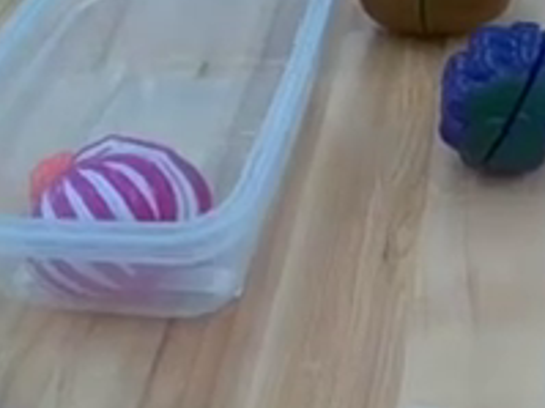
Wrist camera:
**Which one is closer up, the spot at (264, 190) or the spot at (406, 214)?**
The spot at (264, 190) is the nearer one.

**Which one is closer up, the spot at (151, 286) or the spot at (332, 173)?**
The spot at (151, 286) is the nearer one.

**Where along the depth axis is the spot at (72, 173), counting from the camera?**
The spot at (72, 173) sits about 28.3 centimeters away.

**What distance separates the spot at (409, 338) from the camera?**
Its depth is about 27.2 centimeters.

**camera to the spot at (302, 47) distance pls**
Close to 31.2 centimeters.

